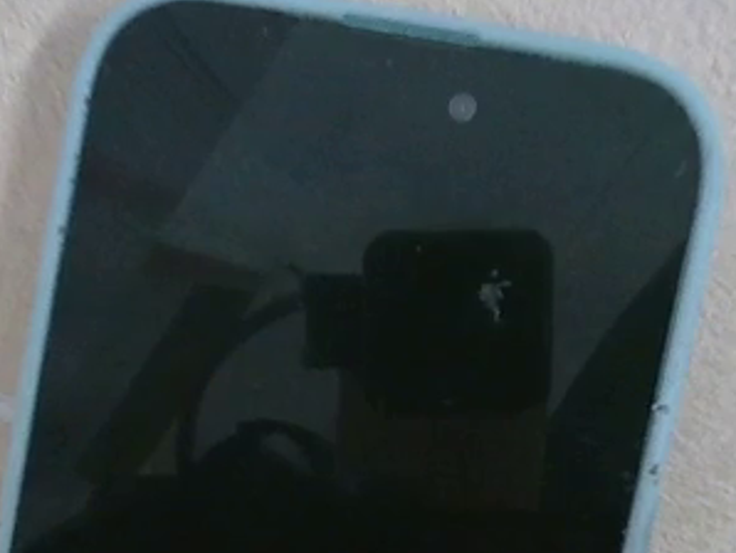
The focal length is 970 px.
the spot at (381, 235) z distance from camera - 11.2 centimetres
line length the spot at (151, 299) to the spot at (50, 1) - 4.2 centimetres
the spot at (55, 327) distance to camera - 11.2 centimetres
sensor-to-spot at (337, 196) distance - 11.2 centimetres
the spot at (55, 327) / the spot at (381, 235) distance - 4.0 centimetres
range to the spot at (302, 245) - 11.2 centimetres
